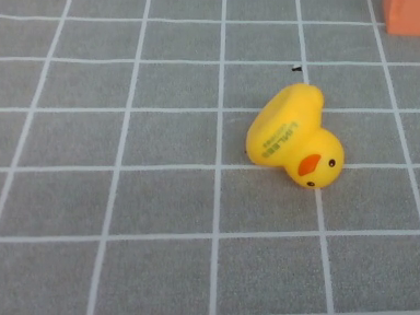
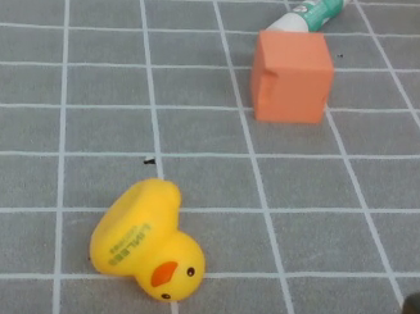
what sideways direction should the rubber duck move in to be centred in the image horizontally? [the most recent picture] right
